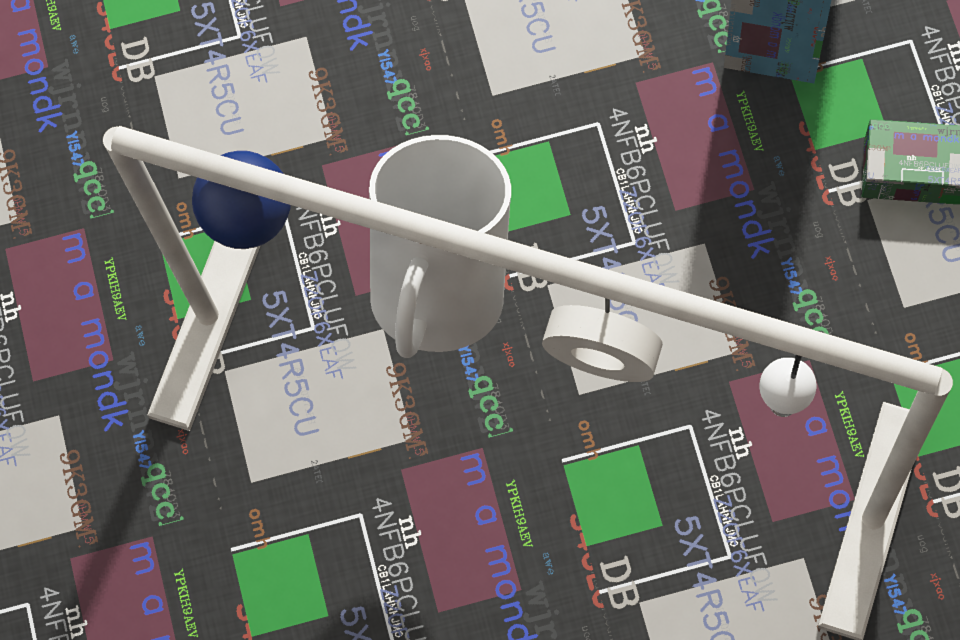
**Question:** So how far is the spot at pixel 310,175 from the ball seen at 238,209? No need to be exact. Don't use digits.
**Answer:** thirty-five centimetres

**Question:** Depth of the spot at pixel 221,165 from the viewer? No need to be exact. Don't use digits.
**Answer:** one hundred twenty-nine centimetres

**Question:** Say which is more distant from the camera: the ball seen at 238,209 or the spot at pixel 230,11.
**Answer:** the spot at pixel 230,11

